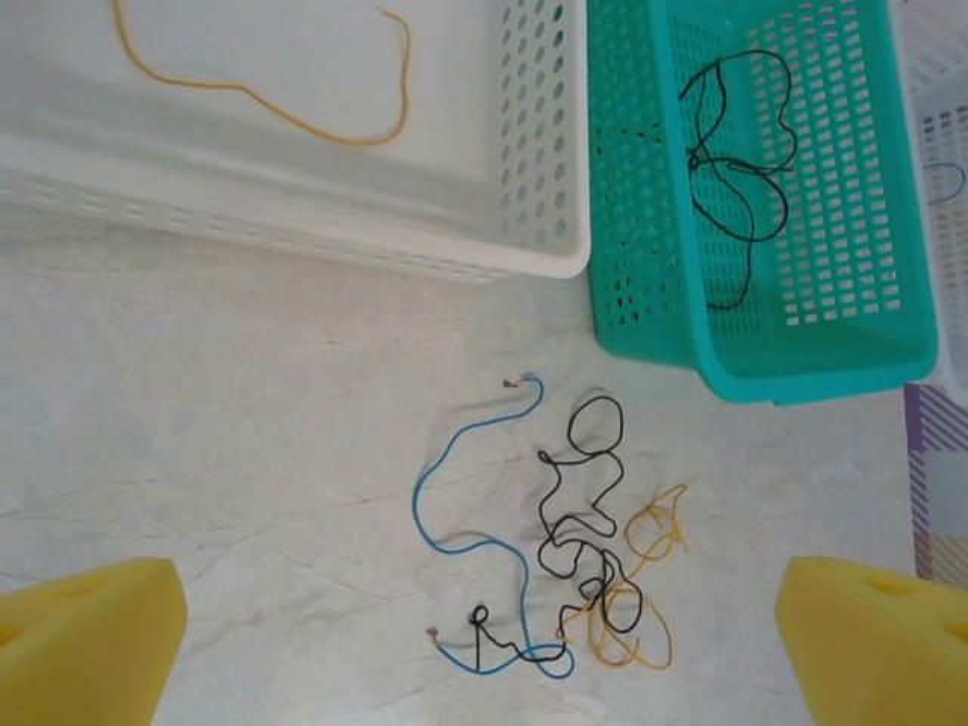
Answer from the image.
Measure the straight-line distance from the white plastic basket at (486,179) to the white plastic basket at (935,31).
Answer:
0.489 metres
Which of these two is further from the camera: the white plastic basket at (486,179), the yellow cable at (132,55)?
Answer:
the white plastic basket
